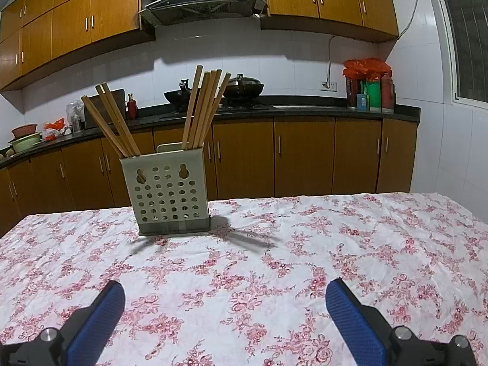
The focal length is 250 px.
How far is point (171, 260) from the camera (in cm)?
35.6
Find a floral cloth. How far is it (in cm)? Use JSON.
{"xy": [226, 364], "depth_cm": 19.9}
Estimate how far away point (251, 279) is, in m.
0.31
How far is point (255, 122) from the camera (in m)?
1.44
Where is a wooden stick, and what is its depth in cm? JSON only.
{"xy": [89, 105], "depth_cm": 28.6}
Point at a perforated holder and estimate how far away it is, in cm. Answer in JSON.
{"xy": [166, 181], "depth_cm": 38.2}
